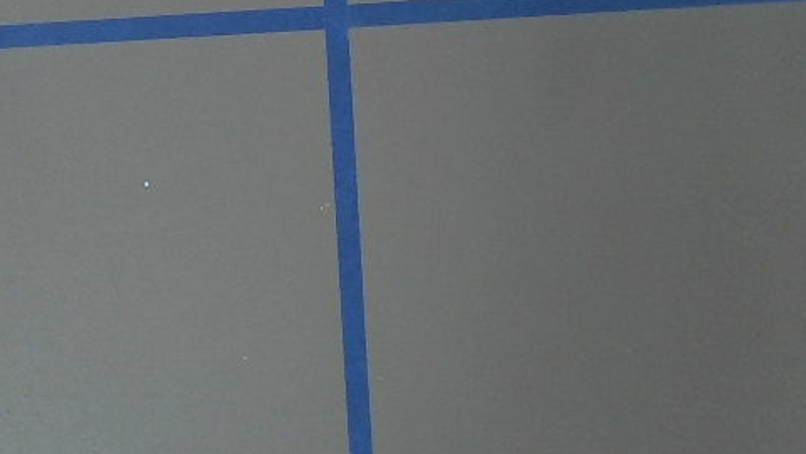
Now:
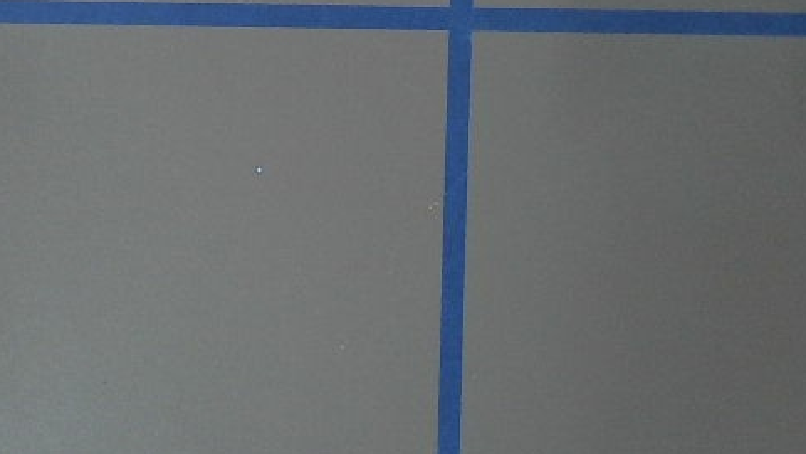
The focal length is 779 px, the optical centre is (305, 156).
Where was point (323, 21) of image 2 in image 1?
[198, 29]
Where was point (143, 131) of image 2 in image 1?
[27, 154]
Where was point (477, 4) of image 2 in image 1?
[351, 1]
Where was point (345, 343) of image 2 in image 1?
[247, 353]
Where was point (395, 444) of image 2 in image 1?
[306, 452]
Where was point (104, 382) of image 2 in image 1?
[8, 411]
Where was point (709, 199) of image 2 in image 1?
[601, 179]
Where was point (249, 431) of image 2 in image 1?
[157, 450]
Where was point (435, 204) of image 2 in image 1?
[326, 205]
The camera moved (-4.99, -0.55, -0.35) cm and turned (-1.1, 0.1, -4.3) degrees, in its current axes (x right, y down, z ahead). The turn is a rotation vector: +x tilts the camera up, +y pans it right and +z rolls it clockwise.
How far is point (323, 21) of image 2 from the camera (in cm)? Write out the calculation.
Match in image 1: (198, 29)
Lens distortion: small
With the camera's turn undone = (198, 29) rotated by (1.1, -0.1, 4.3) degrees = (207, 6)
Shift in x = 207 − 323 = -116 px
Pixels from centre = 207 − 305 = -98 px
Depth = (focal length × move right − pixels from centre × move ahead) ÷ shift = (779 × (-4.99) − (-98) × (-0.35)) ÷ (-116) = (-3887.21 − 34.3) ÷ (-116) = -3921.51 ÷ (-116) = 33.8 cm
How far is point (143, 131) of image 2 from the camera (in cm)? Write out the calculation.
Match in image 1: (27, 154)
Lens distortion: small
With the camera's turn undone = (27, 154) rotated by (1.1, -0.1, 4.3) degrees = (27, 118)
Shift in x = 27 − 143 = -116 px
Pixels from centre = 27 − 305 = -278 px
Depth = (focal length × move right − pixels from centre × move ahead) ÷ shift = (779 × (-4.99) − (-278) × (-0.35)) ÷ (-116) = (-3887.21 − 97.3) ÷ (-116) = -3984.51 ÷ (-116) = 34.3 cm
